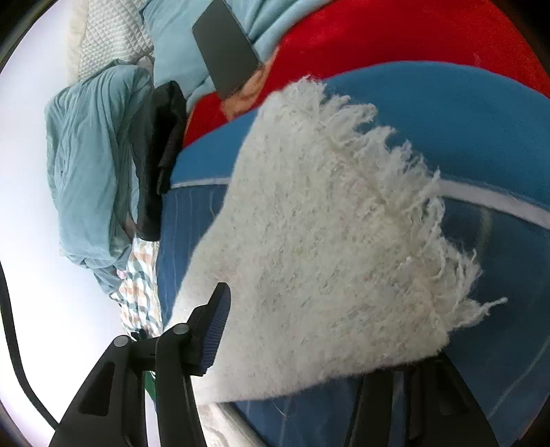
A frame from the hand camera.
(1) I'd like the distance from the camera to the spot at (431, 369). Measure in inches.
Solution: 1.9 inches.
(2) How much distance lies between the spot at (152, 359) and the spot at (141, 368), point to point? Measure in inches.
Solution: 0.3 inches.
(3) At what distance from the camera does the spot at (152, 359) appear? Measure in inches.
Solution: 2.5 inches.
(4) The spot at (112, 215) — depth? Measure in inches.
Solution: 17.2 inches.
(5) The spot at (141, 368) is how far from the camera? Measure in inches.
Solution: 2.4 inches.
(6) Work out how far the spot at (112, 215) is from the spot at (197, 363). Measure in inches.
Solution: 21.9 inches.
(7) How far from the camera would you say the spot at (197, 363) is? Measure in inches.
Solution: 2.5 inches.
